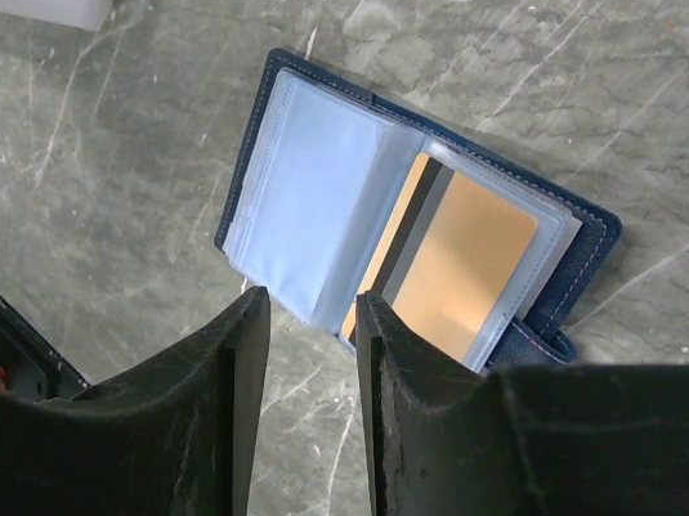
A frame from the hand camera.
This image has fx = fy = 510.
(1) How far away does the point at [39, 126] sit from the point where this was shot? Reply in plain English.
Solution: The point at [39, 126] has a depth from the camera of 33.2 cm.
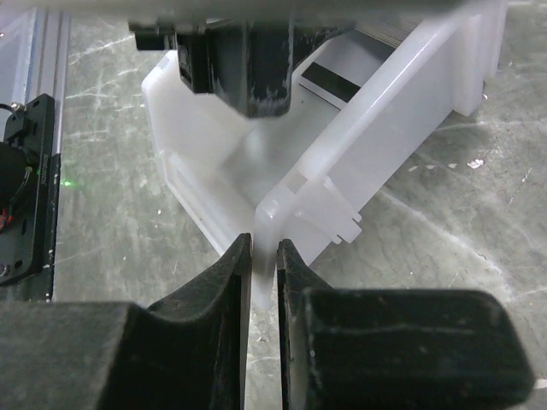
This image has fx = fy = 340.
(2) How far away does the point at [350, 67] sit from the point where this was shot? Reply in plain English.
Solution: The point at [350, 67] has a depth from the camera of 20.4 cm.
